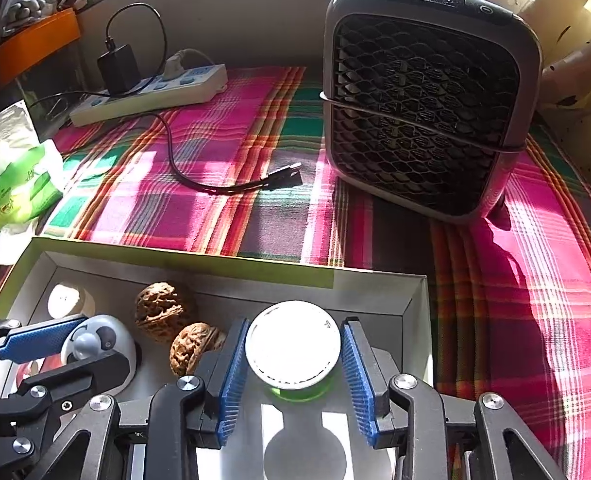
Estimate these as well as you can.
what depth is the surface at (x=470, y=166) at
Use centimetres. 13.1 centimeters.
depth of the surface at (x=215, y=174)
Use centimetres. 22.1 centimeters.
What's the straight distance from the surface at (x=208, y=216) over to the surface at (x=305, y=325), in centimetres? 11.3 centimeters.
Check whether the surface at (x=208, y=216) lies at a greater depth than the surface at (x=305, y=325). Yes.
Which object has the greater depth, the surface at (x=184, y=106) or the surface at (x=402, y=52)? The surface at (x=184, y=106).
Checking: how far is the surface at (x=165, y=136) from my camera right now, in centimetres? 27.2 centimeters.
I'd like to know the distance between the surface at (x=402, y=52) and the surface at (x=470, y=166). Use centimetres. 6.6 centimeters.
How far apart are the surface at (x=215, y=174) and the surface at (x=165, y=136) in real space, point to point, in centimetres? 10.4 centimeters.
